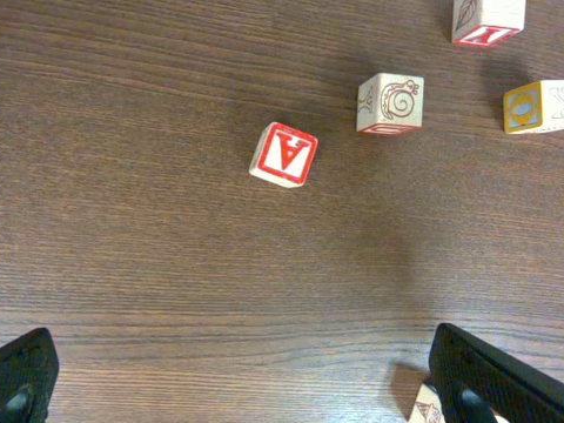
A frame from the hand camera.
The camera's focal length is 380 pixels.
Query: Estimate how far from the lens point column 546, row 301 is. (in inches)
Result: 12.0
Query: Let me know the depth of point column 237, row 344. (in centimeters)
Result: 25.0
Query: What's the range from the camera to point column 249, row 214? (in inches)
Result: 9.9
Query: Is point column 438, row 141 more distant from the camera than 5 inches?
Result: yes
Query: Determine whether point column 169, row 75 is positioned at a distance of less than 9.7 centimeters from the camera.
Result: no
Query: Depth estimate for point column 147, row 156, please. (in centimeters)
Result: 23.7
